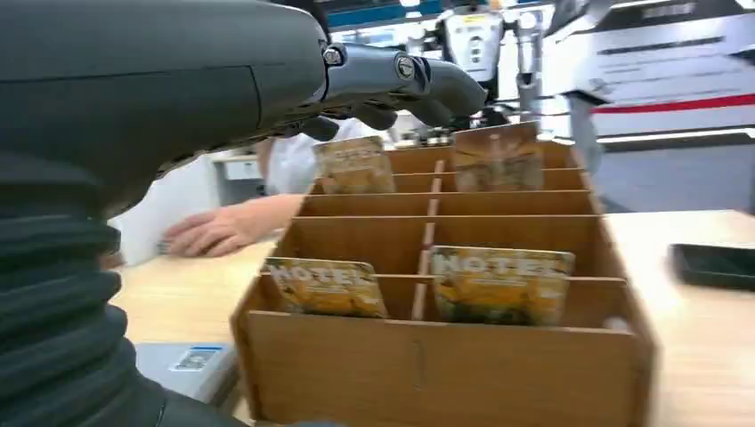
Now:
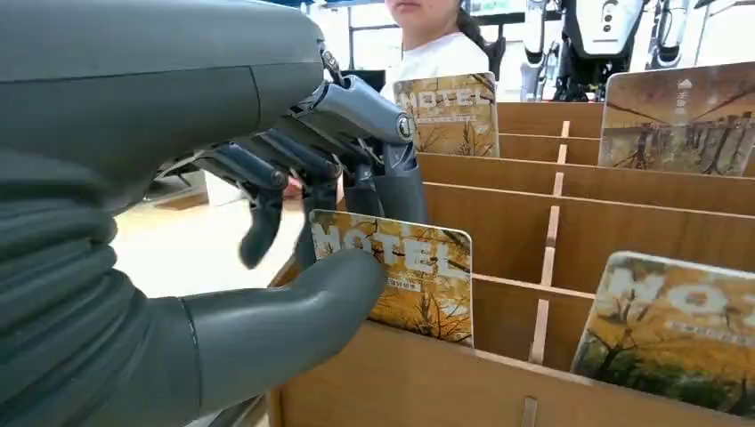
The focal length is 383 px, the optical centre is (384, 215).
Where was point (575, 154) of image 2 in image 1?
[447, 183]
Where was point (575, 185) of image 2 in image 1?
[444, 206]
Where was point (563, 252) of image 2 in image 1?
hidden
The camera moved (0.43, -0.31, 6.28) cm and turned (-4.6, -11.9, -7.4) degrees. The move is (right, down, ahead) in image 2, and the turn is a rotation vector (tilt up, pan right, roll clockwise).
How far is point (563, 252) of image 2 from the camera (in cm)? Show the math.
Match in image 1: hidden, so can't triangulate
Estimated depth ≈ 16.2 cm
